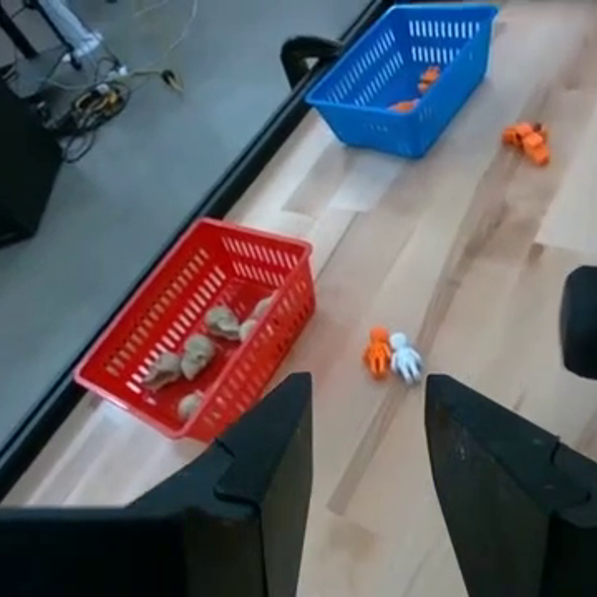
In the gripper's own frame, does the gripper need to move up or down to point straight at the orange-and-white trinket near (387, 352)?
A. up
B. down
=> B
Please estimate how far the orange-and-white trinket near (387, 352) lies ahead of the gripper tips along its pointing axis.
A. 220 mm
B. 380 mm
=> A
